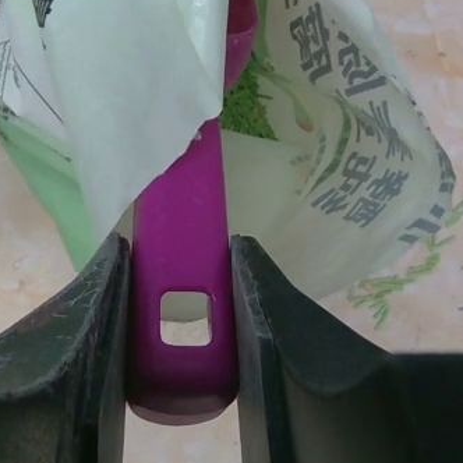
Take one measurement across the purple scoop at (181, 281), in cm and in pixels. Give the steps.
Physical span ~ 6.1 cm
Opposite edges: (181, 156), (181, 424)
Span in pixels = 424 - 156 = 268 px
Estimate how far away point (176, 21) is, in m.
0.16
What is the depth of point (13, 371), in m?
0.07
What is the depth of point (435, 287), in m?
0.33
